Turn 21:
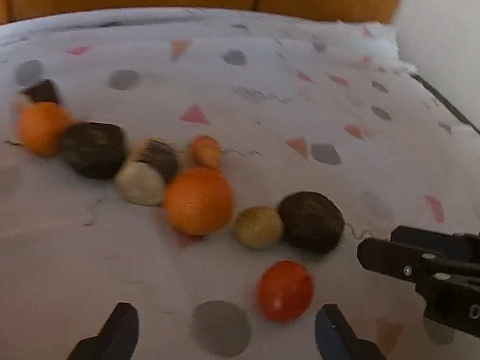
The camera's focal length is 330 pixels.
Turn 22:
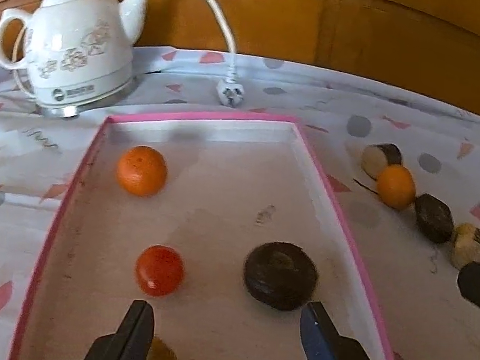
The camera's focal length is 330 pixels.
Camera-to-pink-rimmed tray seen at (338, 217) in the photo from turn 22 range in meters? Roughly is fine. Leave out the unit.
0.21

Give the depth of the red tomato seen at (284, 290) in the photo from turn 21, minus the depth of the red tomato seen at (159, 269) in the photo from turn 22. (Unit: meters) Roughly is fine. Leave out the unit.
-0.03

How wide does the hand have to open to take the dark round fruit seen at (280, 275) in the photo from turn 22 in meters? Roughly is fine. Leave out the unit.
0.04

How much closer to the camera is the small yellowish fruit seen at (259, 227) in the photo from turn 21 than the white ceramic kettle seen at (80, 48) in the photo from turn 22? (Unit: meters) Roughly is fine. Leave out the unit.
0.14

